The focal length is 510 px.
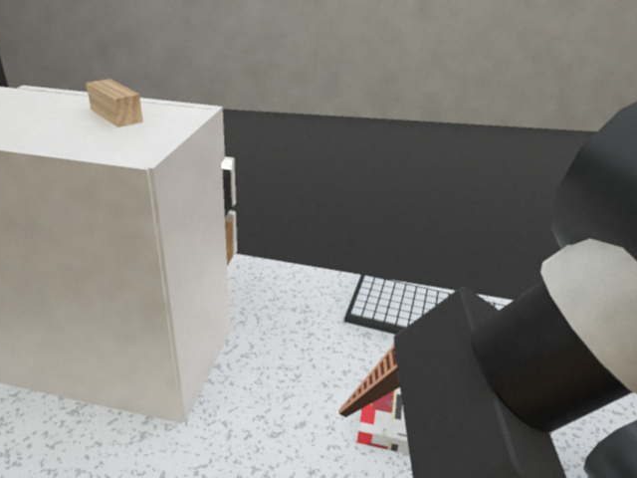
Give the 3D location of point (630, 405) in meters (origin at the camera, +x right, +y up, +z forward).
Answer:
(0.442, -0.236, 0.741)

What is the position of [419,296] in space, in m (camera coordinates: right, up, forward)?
(0.176, -0.100, 0.897)

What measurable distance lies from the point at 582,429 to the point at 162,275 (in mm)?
588

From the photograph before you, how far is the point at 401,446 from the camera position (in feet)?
2.110

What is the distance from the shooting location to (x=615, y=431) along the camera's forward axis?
1.767ft

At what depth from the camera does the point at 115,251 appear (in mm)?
529

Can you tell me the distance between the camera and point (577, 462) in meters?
0.657

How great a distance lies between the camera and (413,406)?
0.989 feet

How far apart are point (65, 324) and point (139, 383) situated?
119 mm

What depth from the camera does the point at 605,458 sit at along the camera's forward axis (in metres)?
0.536

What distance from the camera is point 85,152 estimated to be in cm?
49.4

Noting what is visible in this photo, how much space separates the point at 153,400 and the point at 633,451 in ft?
1.778

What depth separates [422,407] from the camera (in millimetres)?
295

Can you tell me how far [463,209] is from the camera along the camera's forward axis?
8.981ft

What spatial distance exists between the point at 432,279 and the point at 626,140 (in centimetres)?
199.9

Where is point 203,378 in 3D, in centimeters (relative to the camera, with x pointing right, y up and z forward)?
(-16.3, -19.8, 71.3)
